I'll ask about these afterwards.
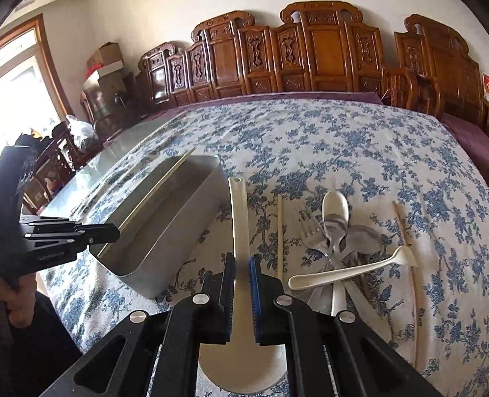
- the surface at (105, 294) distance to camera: 20.6 cm
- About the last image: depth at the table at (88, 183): 53.4 cm
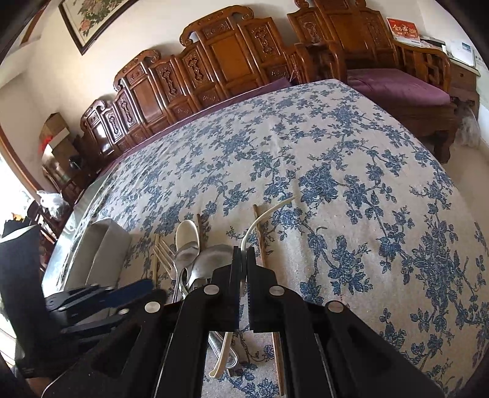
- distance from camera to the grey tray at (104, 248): 23.8 cm
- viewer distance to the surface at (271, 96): 49.8 cm
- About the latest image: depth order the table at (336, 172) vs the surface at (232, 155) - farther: The surface at (232, 155)
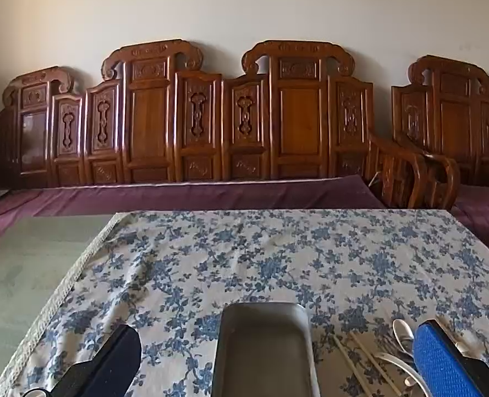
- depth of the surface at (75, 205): 135.3 cm
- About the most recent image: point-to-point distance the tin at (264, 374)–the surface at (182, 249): 38.9 cm
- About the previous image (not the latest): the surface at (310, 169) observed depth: 24.1 cm
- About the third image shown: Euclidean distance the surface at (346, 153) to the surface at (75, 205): 124.8 cm
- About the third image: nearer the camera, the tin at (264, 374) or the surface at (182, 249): The tin at (264, 374)
